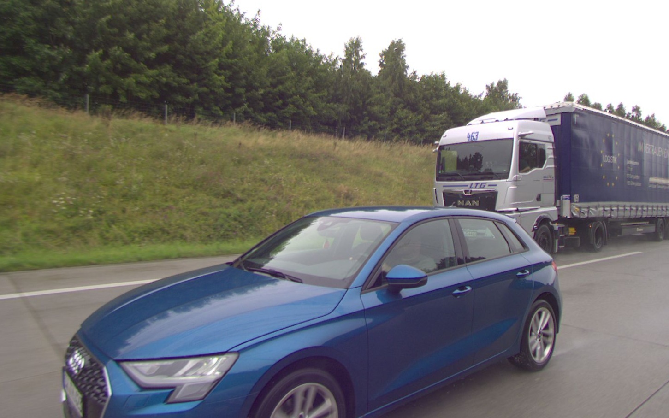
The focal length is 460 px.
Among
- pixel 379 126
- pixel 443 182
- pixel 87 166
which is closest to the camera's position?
pixel 443 182

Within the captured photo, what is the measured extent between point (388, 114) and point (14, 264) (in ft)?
150

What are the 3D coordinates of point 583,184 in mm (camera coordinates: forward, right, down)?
(12531, 6878, -659)

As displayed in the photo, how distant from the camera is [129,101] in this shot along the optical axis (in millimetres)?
34753

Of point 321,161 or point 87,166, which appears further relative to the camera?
point 321,161

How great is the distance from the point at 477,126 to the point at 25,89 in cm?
2932

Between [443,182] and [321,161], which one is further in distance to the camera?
[321,161]

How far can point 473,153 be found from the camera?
1301 cm

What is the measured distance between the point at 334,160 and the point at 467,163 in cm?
1546

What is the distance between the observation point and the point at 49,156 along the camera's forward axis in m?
16.9

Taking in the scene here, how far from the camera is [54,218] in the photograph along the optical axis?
45.1 feet

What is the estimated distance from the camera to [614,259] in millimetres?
11542

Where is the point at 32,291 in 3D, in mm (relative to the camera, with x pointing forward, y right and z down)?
(7372, -4793, 1250)

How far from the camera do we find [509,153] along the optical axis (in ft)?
42.9

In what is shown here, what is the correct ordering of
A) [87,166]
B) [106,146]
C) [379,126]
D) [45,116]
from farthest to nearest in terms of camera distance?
[379,126] > [45,116] > [106,146] > [87,166]

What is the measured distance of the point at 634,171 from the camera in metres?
15.2

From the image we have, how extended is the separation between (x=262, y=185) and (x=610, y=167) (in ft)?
44.3

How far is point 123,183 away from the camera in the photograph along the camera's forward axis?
55.0 feet

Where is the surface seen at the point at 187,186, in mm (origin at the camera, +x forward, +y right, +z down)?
(18646, -5952, -870)

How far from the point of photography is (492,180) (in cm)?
1112

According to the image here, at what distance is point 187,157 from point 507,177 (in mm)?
14265

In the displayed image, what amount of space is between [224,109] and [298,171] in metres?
17.2

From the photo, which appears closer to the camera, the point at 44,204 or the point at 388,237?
the point at 388,237
